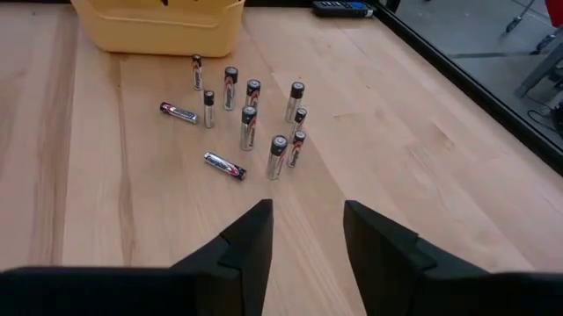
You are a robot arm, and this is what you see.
Operator: Of the black-and-copper cylindrical battery at (249,111) and the yellow tray at (190,26), which one is closer to the gripper's fingertips?
Robot: the black-and-copper cylindrical battery
Operator: In the image, is the copper-topped black battery at (252,84) down or up with respect to the yellow tray at (190,26)?
Robot: down
Operator: Are the robot's fingers to the left of the copper-topped black battery at (252,84)?
Robot: no
